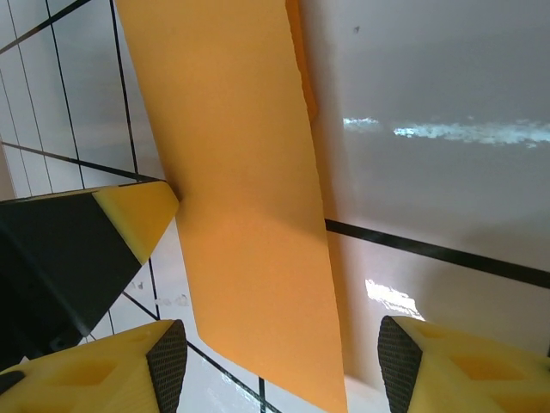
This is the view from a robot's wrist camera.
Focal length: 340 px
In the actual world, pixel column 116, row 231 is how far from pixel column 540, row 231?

137 millimetres.

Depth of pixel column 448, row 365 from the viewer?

65 millimetres.

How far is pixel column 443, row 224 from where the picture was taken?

88 millimetres.

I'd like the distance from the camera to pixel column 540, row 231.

74 millimetres.

